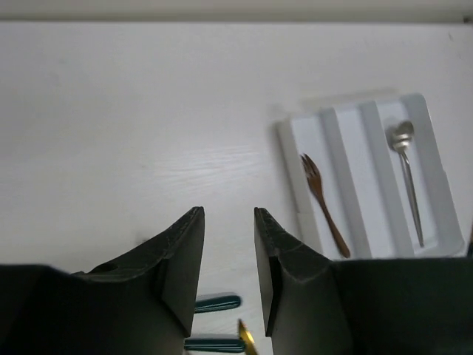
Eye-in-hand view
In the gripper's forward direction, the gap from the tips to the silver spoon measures 274 mm.
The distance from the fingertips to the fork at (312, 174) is 297 mm.
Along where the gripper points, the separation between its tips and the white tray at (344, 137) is 257 mm.
